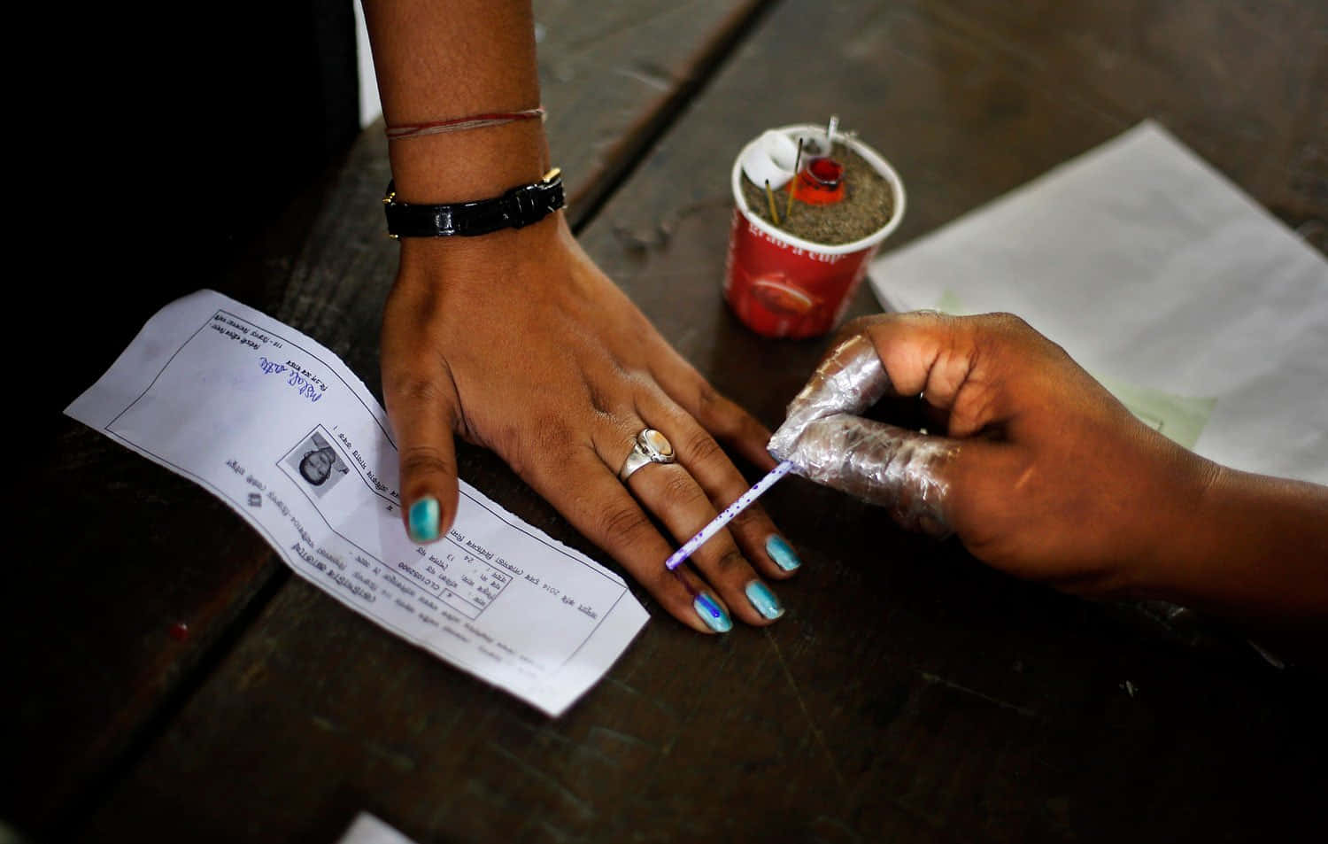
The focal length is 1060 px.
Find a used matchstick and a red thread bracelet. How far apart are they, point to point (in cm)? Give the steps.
Used matchstick: at (794, 181), depth ≈ 37.8 cm
Red thread bracelet: at (461, 124), depth ≈ 36.2 cm
Difference in the image plane ≈ 11.7 cm
Depth difference = 37.8 − 36.2 = 1.6 cm
Total distance = √(difference in the image plane² + depth difference²) = √(11.7² + 1.6²) = 11.8 cm
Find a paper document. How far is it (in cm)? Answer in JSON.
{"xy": [352, 503], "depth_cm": 33.5}
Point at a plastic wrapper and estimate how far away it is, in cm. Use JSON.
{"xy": [865, 442], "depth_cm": 33.5}
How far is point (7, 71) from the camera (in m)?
0.309
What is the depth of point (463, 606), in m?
0.325
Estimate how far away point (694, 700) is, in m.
0.320
